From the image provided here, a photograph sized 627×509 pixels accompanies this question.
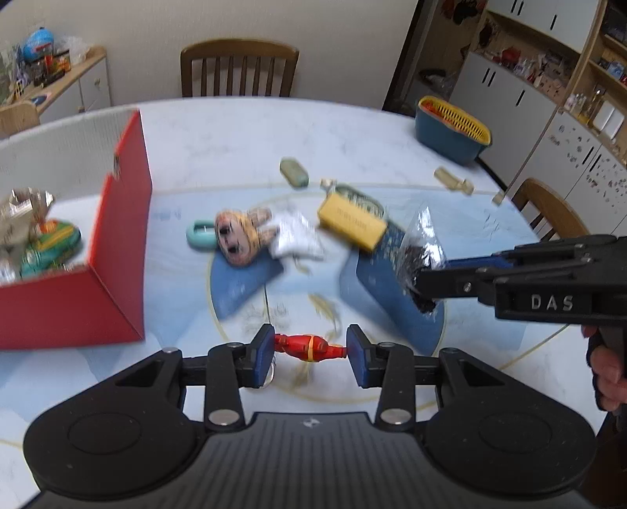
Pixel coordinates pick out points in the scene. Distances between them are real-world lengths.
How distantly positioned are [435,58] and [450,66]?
222mm

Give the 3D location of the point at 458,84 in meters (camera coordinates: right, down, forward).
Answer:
(1.302, -1.555, 2.000)

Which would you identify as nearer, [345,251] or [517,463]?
[517,463]

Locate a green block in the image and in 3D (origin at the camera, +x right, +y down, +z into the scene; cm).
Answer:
(294,172), at (-2.0, -11.3, 36.3)

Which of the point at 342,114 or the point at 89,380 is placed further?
the point at 342,114

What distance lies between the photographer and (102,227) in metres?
0.151

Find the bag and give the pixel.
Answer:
(425, 251)

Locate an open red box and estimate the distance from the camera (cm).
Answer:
(118, 255), 17.9 cm

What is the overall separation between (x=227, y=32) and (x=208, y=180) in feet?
3.118

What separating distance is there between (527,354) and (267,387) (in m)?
0.304

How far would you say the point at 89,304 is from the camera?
0.488 ft

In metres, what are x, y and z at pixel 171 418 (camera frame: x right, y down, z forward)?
(-0.032, 0.036, 0.055)

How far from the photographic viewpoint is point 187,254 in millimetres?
274

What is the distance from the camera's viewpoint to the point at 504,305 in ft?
0.365

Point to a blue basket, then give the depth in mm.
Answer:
(451, 133), 467 mm

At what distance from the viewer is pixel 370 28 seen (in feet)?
3.141

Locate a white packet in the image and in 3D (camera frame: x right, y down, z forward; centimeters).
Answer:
(296, 235), at (-1.4, -2.6, 29.1)

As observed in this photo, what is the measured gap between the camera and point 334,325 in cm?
25.8

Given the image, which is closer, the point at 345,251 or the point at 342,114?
the point at 345,251

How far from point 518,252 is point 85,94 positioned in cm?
113.2

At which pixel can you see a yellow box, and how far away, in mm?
(351, 225), 298 mm

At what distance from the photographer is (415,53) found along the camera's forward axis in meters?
2.308

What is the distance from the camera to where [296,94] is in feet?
3.825
